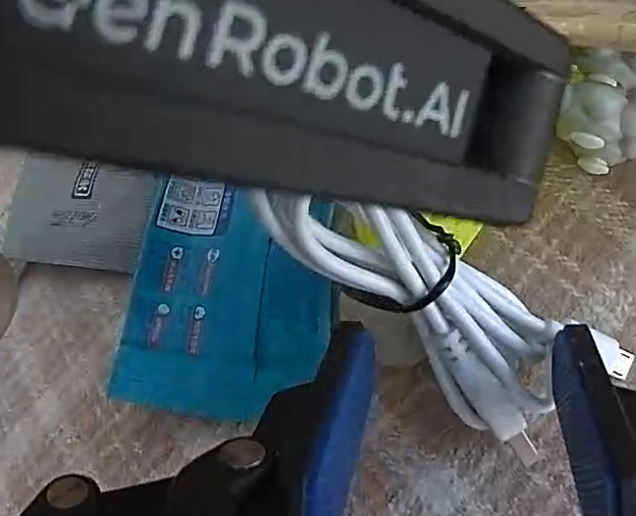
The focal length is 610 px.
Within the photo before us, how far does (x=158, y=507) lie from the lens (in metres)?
0.08

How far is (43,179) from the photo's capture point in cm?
20.9

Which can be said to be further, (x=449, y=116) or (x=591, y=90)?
(x=591, y=90)

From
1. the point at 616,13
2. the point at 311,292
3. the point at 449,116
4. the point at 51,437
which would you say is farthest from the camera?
the point at 51,437

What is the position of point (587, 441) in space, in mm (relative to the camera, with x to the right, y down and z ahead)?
(40, 30, 84)

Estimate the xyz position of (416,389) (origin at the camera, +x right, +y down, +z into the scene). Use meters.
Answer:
(0.023, 0.033, 0.146)

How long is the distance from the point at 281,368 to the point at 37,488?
0.10 m

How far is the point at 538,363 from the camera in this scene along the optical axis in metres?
0.12

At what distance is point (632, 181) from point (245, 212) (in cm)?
11.0

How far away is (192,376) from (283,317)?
0.101 feet

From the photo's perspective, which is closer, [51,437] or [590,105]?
[590,105]

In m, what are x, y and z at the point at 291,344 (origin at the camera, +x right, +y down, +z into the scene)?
(-0.007, 0.023, 0.157)

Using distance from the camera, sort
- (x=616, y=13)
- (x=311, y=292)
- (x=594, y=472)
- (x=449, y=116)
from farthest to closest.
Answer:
(x=311, y=292) → (x=616, y=13) → (x=594, y=472) → (x=449, y=116)

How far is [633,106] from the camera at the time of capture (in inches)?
4.54

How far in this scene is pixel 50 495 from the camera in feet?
0.25

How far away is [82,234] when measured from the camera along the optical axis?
7.61 inches

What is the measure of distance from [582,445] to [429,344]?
0.145ft

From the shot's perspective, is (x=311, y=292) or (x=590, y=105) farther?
(x=311, y=292)

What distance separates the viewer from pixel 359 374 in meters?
0.11

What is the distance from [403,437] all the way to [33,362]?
131 mm

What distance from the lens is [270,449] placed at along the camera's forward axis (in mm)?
85

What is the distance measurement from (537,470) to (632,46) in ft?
0.32

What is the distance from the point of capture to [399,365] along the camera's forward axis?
0.15 metres
